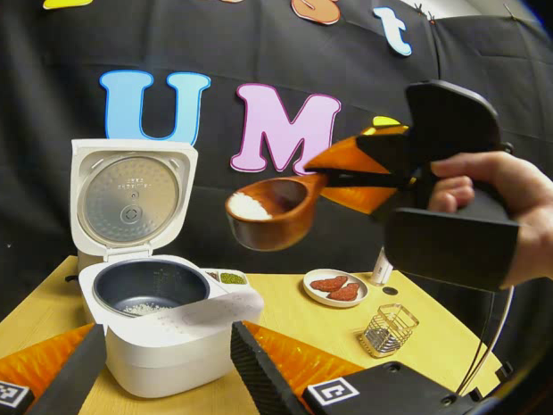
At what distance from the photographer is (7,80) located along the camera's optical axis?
1.621 feet

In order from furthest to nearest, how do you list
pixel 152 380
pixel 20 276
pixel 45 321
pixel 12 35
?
pixel 20 276
pixel 12 35
pixel 45 321
pixel 152 380

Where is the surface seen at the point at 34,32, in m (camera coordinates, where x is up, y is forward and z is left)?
(0.662, 0.494, 0.690)

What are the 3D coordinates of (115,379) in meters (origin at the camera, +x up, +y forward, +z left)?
(-0.329, 0.332, 0.221)

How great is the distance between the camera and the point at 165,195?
51.9 centimetres

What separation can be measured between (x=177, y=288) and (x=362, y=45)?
3.562 ft

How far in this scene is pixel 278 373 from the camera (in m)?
0.100

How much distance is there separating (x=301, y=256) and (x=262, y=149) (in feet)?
1.383

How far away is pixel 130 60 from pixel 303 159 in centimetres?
64.0

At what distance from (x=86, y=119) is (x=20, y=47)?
1.295 feet

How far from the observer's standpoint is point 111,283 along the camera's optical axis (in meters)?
0.450

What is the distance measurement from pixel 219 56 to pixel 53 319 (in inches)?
36.35

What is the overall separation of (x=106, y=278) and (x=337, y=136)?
82.4cm

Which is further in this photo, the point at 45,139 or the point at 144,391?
the point at 45,139

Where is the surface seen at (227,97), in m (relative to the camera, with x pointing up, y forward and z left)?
(0.373, 0.795, 0.126)

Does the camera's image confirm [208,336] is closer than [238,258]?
Yes

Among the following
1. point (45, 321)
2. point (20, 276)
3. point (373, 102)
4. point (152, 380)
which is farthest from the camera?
point (373, 102)

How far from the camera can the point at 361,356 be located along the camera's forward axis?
53.1 cm

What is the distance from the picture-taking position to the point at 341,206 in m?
0.969

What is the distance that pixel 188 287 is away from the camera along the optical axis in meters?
0.523

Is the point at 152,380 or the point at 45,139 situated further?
the point at 45,139

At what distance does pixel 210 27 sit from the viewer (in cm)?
72.2

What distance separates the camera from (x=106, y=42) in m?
0.613
